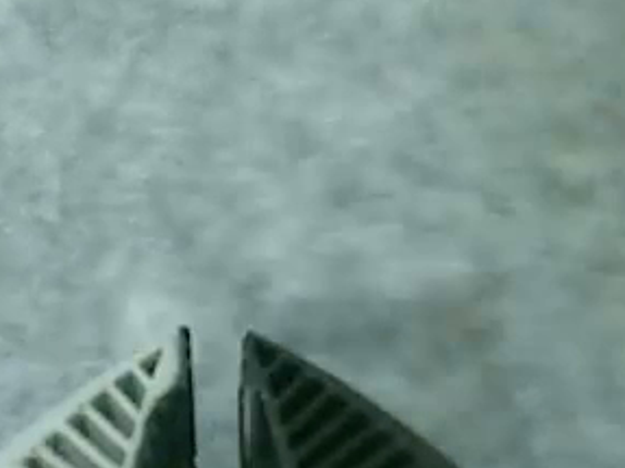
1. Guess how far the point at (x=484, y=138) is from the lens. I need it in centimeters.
approx. 16.6 centimeters
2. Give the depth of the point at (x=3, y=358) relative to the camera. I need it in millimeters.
approx. 152 millimeters
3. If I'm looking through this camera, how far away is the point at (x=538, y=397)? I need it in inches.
approx. 6.3 inches
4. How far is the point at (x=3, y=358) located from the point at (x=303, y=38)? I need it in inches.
approx. 2.8 inches
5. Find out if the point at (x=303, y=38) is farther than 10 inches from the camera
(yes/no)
no
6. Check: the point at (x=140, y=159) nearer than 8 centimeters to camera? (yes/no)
no
